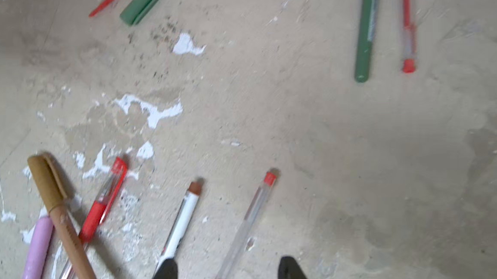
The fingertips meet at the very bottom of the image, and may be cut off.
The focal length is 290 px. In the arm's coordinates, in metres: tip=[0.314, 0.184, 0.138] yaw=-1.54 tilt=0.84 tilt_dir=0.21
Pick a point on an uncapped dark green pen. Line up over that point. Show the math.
Uncapped dark green pen: pixel (366, 28)
Spot straight below the gripper: (259, 249)
Gap right in the picture ≈ 0.091 m
Gap up in the picture ≈ 0.154 m
Picture right, in the arm's axes = (cos(yaw), sin(yaw)) = (cos(-1.54), sin(-1.54)) = (0.031, -1.000)
Picture up, in the arm's axes = (-sin(yaw), cos(yaw)) = (1.000, 0.031)
Move = gap right * picture right + gap up * picture up = 0.091 * (0.031, -1.000) + 0.154 * (1.000, 0.031) = (0.157, -0.086) m
Goal = tip + move = (0.314, 0.184) + (0.157, -0.086) = (0.471, 0.098) m
Distance to move = sqrt(0.157^2 + (-0.086)^2) = 0.179 m
Already lined up (within 0.02 m)? 0.179 >= 0.02, so no
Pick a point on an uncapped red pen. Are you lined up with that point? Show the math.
Uncapped red pen: pixel (406, 5)
Spot straight below the gripper: (259, 249)
Gap right in the picture ≈ 0.124 m
Gap up in the picture ≈ 0.172 m
Picture right, in the arm's axes = (cos(yaw), sin(yaw)) = (cos(-1.54), sin(-1.54)) = (0.031, -1.000)
Picture up, in the arm's axes = (-sin(yaw), cos(yaw)) = (1.000, 0.031)
Move = gap right * picture right + gap up * picture up = 0.124 * (0.031, -1.000) + 0.172 * (1.000, 0.031) = (0.176, -0.119) m
Goal = tip + move = (0.314, 0.184) + (0.176, -0.119) = (0.490, 0.065) m
Distance to move = sqrt(0.176^2 + (-0.119)^2) = 0.212 m
Lined up (within 0.02 m)? 0.212 >= 0.02, so no
